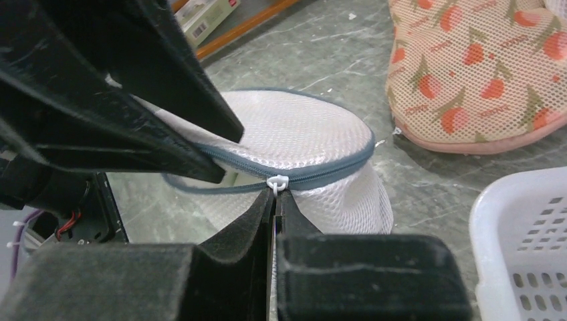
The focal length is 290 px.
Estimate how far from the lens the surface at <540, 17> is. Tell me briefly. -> The surface at <540, 17> sits 0.273 meters from the camera.
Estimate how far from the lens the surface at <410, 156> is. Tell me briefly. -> The surface at <410, 156> sits 0.305 meters from the camera.
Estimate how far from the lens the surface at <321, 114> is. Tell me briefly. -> The surface at <321, 114> sits 0.186 meters from the camera.
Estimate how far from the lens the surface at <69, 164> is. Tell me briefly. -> The surface at <69, 164> sits 0.131 meters from the camera.
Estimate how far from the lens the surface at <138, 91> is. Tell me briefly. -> The surface at <138, 91> sits 0.149 meters from the camera.
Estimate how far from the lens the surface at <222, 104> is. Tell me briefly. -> The surface at <222, 104> sits 0.146 meters from the camera.
